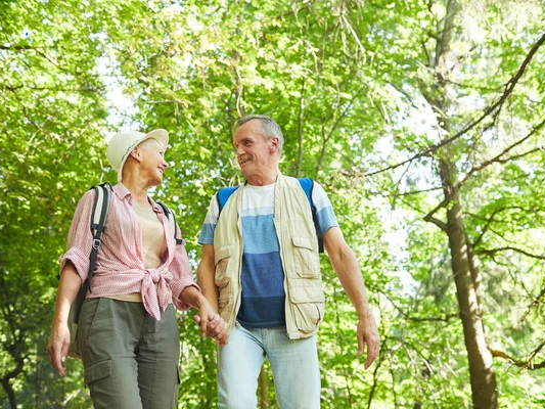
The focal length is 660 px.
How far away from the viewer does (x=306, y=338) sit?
301 cm

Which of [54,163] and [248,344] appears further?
[54,163]

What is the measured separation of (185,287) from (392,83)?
908cm

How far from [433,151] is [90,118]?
18.9 feet

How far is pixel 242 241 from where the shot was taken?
10.2 ft

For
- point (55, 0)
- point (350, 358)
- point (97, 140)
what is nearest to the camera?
point (55, 0)

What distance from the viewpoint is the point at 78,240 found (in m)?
2.88

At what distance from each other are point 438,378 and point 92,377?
9759mm

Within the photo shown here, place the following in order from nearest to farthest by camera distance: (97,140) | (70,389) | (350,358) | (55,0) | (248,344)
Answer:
(248,344), (55,0), (97,140), (350,358), (70,389)

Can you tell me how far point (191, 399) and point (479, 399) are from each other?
16.3 ft

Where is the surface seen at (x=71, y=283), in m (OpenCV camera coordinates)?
(-0.85, 0.33, 2.78)

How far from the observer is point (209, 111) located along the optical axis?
8.67 m

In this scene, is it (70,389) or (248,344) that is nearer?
(248,344)

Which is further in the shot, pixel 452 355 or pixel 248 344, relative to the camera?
pixel 452 355

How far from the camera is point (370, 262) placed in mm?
11598

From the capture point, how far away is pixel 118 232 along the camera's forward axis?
2.96 m

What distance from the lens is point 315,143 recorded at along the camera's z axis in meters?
12.5

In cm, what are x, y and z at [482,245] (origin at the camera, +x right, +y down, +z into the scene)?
(453, 90, 1412)

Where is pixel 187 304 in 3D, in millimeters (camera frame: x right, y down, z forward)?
(-418, 491, 3238)

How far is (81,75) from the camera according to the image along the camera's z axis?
30.0 ft

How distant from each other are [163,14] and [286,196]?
4.66m

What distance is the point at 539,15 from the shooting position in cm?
650

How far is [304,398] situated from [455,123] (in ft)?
32.6
